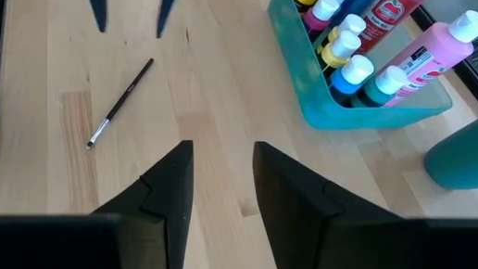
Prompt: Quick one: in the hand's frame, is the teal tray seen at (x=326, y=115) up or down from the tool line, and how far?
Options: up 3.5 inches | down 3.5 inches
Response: down 3.5 inches

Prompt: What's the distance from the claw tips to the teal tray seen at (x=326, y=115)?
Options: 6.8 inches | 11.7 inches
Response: 11.7 inches

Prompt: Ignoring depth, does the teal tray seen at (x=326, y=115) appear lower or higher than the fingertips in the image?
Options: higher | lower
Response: higher

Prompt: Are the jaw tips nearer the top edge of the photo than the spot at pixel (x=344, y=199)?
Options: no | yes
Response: yes

